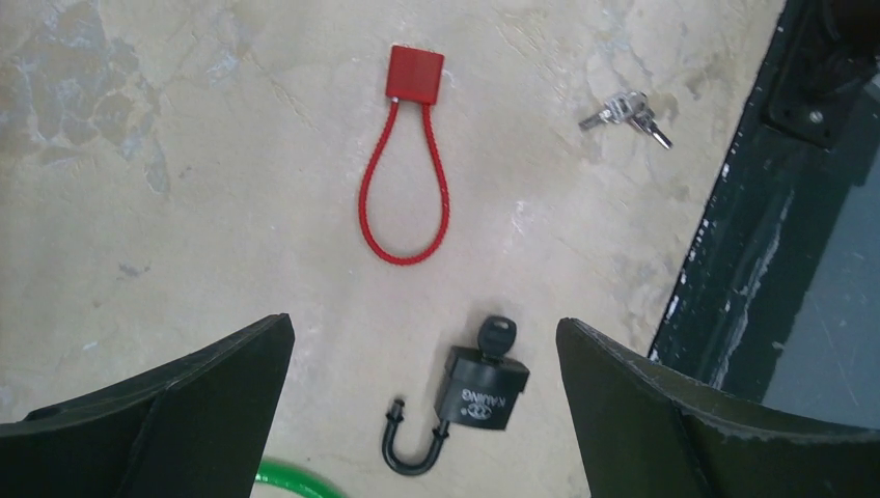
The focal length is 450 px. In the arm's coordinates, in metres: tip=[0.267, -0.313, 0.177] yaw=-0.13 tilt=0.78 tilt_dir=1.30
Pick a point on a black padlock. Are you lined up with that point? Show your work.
Black padlock: at (487, 378)
Where the gripper would land if lowered straight down: (399, 271)
Error right in the picture ≈ 0.056 m
Error up in the picture ≈ -0.069 m
Picture right, in the arm's axes = (cos(yaw), sin(yaw)) = (cos(-0.13), sin(-0.13)) = (0.992, -0.130)
Picture up, in the arm's axes = (-sin(yaw), cos(yaw)) = (0.130, 0.992)
Move = error right · picture right + error up · picture up = 0.056 · (0.992, -0.130) + (-0.069) · (0.130, 0.992) = (0.047, -0.076) m
Goal = tip + move = (0.267, -0.313) + (0.047, -0.076) = (0.314, -0.389) m
Distance to move = √(0.047² + (-0.076)²) = 0.089 m
Lined up (within 0.02 m)? 0.089 ≥ 0.02, so no
